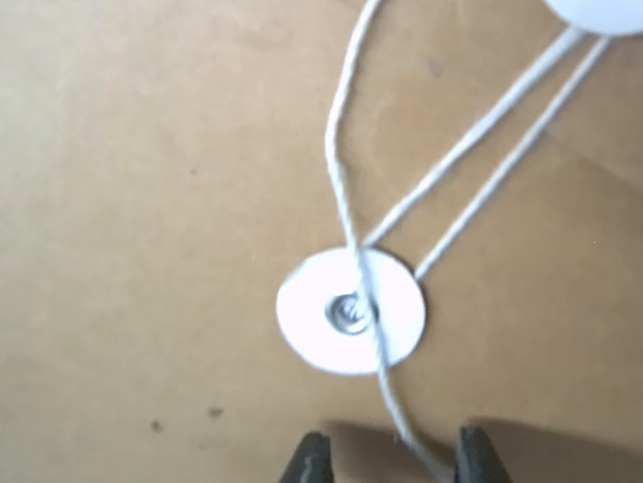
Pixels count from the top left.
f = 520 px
<question>In three-dimensional space, how far apart are the spot at pixel (x=324, y=258) and the spot at pixel (x=84, y=18), in centimeters? No need to be exact. Leave out the unit.</question>
<answer>5</answer>
<question>What's the depth to the spot at pixel (x=397, y=189), in centimeters? No need to be exact. Leave out the unit.</question>
<answer>8</answer>
<question>Estimate, in the real 3D scene, the distance from the spot at pixel (x=391, y=288) to the spot at pixel (x=232, y=25). In centimeters, please. No need to be exact. Leave out the unit.</question>
<answer>5</answer>
<question>I'd like the distance from the camera to the spot at pixel (x=232, y=25). In centimeters, please. No need to be exact. Leave out the unit.</question>
<answer>8</answer>
<question>Estimate depth: the spot at pixel (x=391, y=288). In centimeters, please. No need to be exact. Leave out the unit.</question>
<answer>9</answer>
<question>What's the range from the camera to the spot at pixel (x=432, y=314), in centimeters? No need to be exact. Leave out the unit.</question>
<answer>9</answer>
<question>Is distance camera to the spot at pixel (x=189, y=137) smaller than 5 centimeters?</question>
<answer>no</answer>
<question>What is the distance between the spot at pixel (x=397, y=189) and the spot at pixel (x=432, y=314), measured point to point, in centimeters? No need to be exact. Leave out the unit.</question>
<answer>2</answer>
